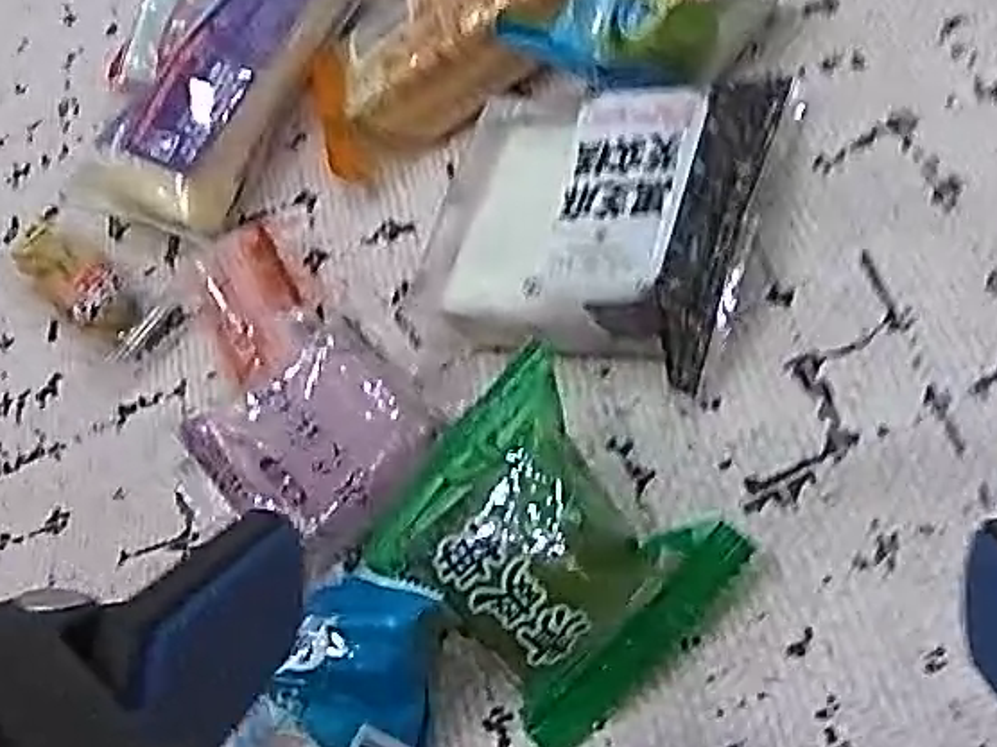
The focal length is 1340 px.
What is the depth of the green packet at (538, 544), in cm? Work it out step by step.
Actual size ≈ 5.7 cm
Edge pixels: (434, 446), (665, 664)
Apparent size = √((665 − 434)² + (664 − 446)²) = 318 px
Depth = focal length × actual size / apparent size = 1340 × 5.7 / 318 = 24.0 cm
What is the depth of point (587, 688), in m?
0.225
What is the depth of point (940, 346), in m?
0.244
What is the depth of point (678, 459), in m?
0.252
